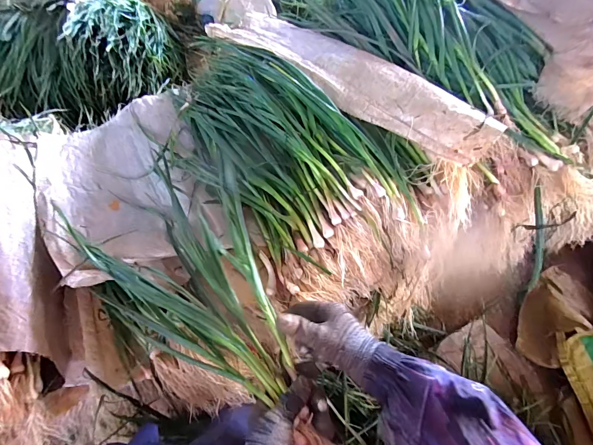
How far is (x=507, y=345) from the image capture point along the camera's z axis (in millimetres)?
857

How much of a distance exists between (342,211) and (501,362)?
2.228 ft

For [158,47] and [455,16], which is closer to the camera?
[455,16]

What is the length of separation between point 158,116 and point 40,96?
21.18 inches

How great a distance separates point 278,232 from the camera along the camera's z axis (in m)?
0.486

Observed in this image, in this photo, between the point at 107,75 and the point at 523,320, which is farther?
the point at 107,75

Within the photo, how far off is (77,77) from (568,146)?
1228mm

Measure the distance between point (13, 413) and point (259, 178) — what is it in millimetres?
437

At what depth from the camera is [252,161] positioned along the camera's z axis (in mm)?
518

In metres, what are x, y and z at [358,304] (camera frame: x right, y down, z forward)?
(0.099, 0.130, 0.525)

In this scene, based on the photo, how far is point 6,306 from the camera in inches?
16.90

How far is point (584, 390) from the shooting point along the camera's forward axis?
2.463 feet

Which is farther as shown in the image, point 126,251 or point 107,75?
point 107,75

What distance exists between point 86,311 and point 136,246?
0.165 meters

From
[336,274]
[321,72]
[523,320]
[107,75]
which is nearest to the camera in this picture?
[336,274]

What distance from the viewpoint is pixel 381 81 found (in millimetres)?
531

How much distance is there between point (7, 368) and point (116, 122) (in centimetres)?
52.2

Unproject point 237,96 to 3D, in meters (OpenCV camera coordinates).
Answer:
(-0.111, -0.237, 0.619)

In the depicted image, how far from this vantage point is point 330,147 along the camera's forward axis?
501 millimetres

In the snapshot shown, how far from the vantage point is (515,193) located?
57.7 cm

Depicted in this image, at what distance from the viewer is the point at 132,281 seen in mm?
432

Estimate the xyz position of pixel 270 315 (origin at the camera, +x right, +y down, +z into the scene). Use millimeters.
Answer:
(-31, 108, 383)

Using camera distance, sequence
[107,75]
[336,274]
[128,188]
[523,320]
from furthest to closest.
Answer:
1. [107,75]
2. [523,320]
3. [128,188]
4. [336,274]
